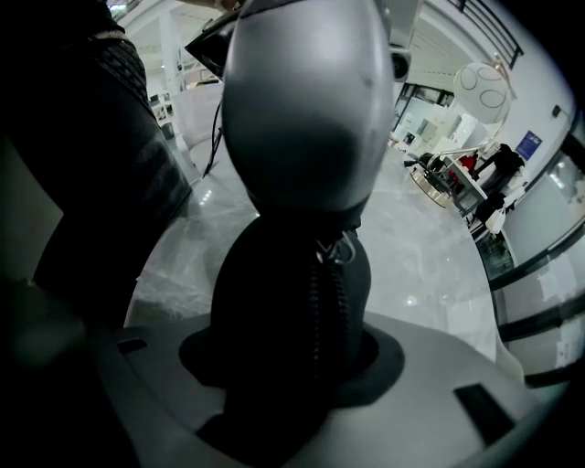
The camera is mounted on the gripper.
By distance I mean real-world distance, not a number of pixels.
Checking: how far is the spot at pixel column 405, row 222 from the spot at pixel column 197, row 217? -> 29.5 centimetres
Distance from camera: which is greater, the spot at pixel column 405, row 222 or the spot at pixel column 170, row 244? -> The spot at pixel column 405, row 222
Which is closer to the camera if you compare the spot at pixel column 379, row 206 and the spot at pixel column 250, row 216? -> The spot at pixel column 250, row 216
